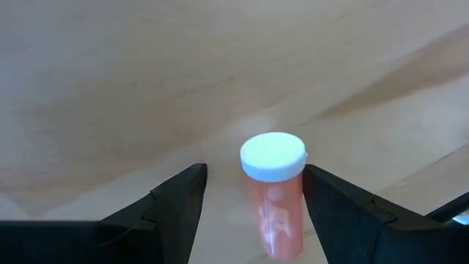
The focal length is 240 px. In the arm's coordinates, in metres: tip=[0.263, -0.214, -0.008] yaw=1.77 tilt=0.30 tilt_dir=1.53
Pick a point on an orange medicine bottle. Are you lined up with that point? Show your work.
Orange medicine bottle: pixel (273, 192)
Where the gripper would land: (257, 175)
Gap right in the image ≈ 0.007 m
Gap up in the image ≈ -0.007 m
Image right, in the arm's axes = (cos(yaw), sin(yaw)) = (cos(1.77), sin(1.77)) = (-0.198, 0.980)
Image up, in the arm's axes = (-sin(yaw), cos(yaw)) = (-0.980, -0.198)
Move = gap right × image right + gap up × image up = 0.007 × (-0.198, 0.980) + (-0.007) × (-0.980, -0.198) = (0.005, 0.008) m
New position = tip + move = (0.263, -0.214) + (0.005, 0.008) = (0.268, -0.206) m
Distance to move = √(0.005² + 0.008²) = 0.009 m
Lined up (within 0.02 m)? 0.009 < 0.02, so yes
